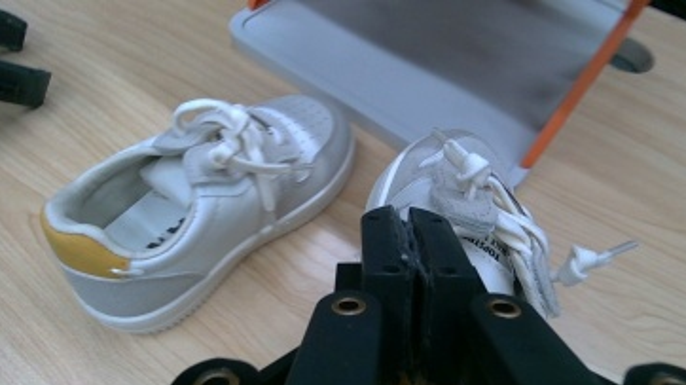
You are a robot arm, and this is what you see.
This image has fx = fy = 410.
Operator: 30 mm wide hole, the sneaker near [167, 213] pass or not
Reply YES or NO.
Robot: NO.
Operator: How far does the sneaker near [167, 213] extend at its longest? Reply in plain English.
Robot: 149 mm.
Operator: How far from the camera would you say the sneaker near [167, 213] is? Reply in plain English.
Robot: It's 195 mm away.
